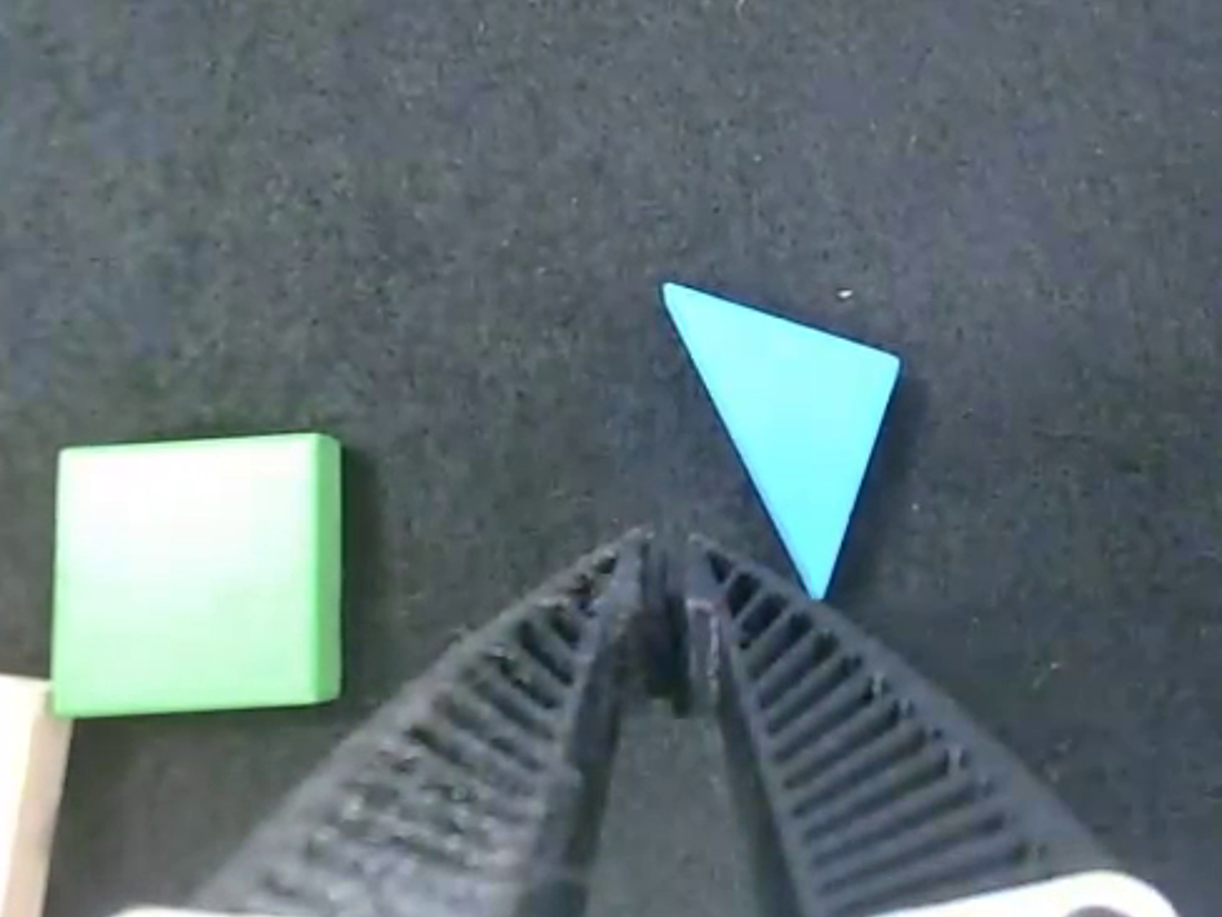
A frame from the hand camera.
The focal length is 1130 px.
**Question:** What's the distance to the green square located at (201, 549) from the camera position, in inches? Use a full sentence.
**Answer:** Looking through the camera, the green square located at (201, 549) is about 6.0 in away.

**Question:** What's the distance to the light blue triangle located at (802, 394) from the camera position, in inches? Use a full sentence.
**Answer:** Looking through the camera, the light blue triangle located at (802, 394) is about 6.0 in away.

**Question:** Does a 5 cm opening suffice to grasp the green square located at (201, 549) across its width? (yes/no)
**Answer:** Yes.

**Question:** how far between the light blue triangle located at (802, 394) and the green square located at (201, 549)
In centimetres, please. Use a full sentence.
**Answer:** Taking depth into account, the light blue triangle located at (802, 394) and the green square located at (201, 549) are 8.2 cm apart.

